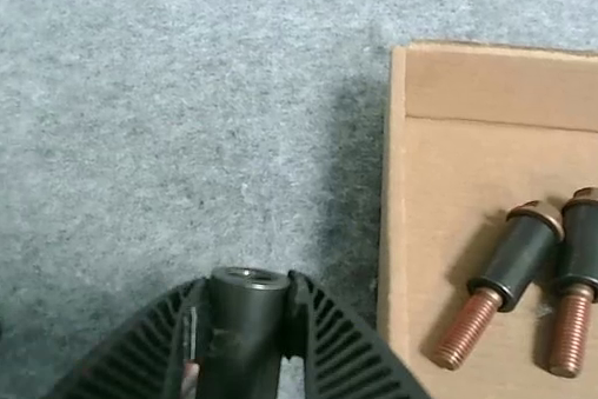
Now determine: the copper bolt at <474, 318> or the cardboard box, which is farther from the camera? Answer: The cardboard box.
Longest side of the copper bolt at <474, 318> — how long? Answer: 32 mm.
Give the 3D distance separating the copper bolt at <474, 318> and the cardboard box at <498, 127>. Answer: 103 mm.
